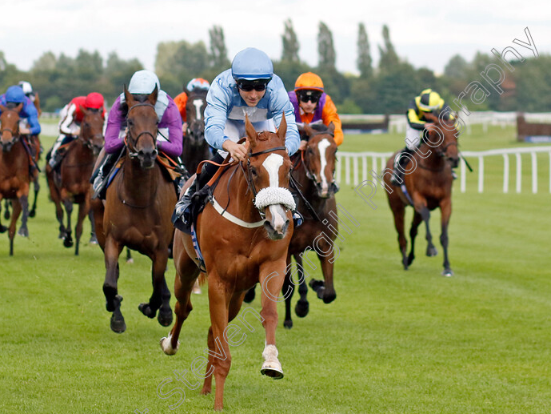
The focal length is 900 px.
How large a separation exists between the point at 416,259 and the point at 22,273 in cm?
599

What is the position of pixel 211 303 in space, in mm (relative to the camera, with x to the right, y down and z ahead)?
(-397, 600, 5609)

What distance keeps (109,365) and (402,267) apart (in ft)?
22.3

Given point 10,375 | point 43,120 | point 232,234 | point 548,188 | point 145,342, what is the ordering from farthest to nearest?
point 43,120
point 548,188
point 145,342
point 10,375
point 232,234

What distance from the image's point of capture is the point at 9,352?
23.9 ft

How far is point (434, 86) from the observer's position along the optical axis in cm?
6166

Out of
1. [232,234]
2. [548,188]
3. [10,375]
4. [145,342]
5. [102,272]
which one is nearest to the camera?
[232,234]

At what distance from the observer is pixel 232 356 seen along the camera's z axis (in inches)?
289

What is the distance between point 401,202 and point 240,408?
26.2 feet

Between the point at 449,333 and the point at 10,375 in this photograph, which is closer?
the point at 10,375

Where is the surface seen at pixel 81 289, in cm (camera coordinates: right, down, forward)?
(-220, 93, 1026)

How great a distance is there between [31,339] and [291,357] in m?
2.26

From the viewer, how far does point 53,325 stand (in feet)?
27.5

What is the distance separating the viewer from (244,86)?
606cm

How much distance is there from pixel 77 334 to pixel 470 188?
19166 mm

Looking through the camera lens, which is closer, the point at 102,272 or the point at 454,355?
the point at 454,355

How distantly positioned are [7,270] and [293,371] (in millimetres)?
5896

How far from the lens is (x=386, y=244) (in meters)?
15.6

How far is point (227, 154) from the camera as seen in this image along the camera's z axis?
6082 millimetres

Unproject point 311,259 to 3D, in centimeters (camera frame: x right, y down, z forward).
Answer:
(54, 79, 1359)

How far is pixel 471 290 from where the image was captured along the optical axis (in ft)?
36.2

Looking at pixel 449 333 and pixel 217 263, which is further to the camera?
pixel 449 333

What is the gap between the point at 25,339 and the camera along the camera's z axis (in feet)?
25.6
